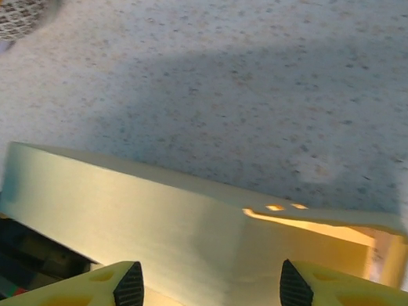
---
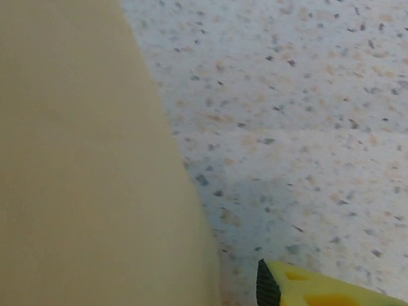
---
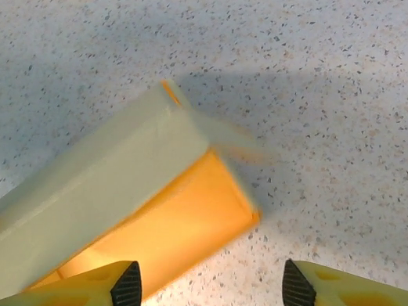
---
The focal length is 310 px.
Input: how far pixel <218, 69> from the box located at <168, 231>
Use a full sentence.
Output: A string stretched from pixel <218, 69> to the box located at <168, 231> would measure 0.127 m.
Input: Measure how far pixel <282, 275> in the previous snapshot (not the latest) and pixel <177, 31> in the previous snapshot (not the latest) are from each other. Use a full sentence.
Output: Pixel <282, 275> in the previous snapshot (not the latest) and pixel <177, 31> in the previous snapshot (not the latest) sit about 0.098 m from each other.
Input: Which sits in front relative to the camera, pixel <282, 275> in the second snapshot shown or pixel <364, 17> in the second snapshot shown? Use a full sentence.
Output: In the depth comparison of pixel <282, 275> in the second snapshot shown and pixel <364, 17> in the second snapshot shown, the closer one is pixel <282, 275> in the second snapshot shown.
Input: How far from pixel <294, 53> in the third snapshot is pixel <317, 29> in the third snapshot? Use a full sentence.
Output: The segment joining pixel <317, 29> in the third snapshot and pixel <294, 53> in the third snapshot has a length of 0.025 m.
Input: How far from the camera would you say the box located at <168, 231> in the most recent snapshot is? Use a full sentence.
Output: The distance from the camera to the box located at <168, 231> in the most recent snapshot is 0.210 m.
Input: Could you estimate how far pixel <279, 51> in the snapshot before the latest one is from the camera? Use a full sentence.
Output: From the lens, pixel <279, 51> in the snapshot before the latest one is about 0.117 m away.
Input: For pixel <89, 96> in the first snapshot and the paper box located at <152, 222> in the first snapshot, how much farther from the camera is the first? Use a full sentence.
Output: The camera's distance to pixel <89, 96> in the first snapshot is greater than its distance to the paper box located at <152, 222> in the first snapshot by 0.173 m.
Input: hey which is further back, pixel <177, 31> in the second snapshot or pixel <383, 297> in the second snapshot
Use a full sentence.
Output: Seen from the camera, of pixel <177, 31> in the second snapshot and pixel <383, 297> in the second snapshot the further one is pixel <177, 31> in the second snapshot.
